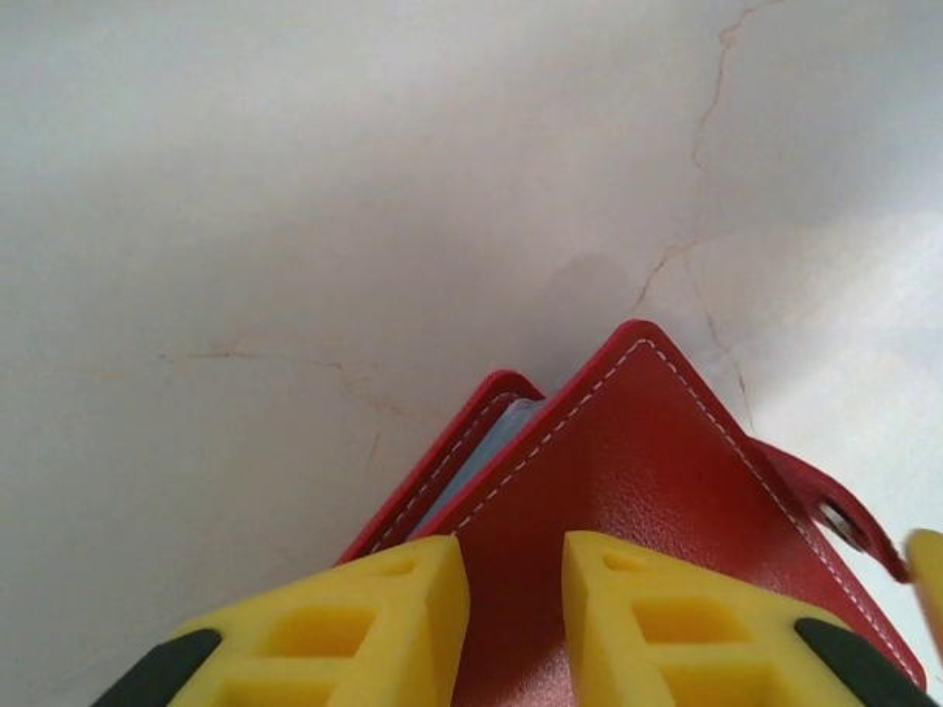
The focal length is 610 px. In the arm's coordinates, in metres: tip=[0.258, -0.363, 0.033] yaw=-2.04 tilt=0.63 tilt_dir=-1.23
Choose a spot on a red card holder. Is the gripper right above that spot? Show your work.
Red card holder: at (636, 458)
Going straight down, the gripper lands at: (507, 560)
Error right in the image ~ 0.022 m
Error up in the image ~ 0.014 m
Image right, in the arm's axes = (cos(yaw), sin(yaw)) = (cos(-2.04), sin(-2.04)) = (-0.452, -0.892)
Image up, in the arm's axes = (-sin(yaw), cos(yaw)) = (0.892, -0.452)
Move = error right * image right + error up * image up = 0.022 * (-0.452, -0.892) + 0.014 * (0.892, -0.452) = (0.003, -0.026) m
Goal = tip + move = (0.258, -0.363) + (0.003, -0.026) = (0.261, -0.389) m
Length of the move = sqrt(0.003**2 + (-0.026)**2) = 0.026 m
Lined up (within 0.02 m)? 0.026 >= 0.02, so no
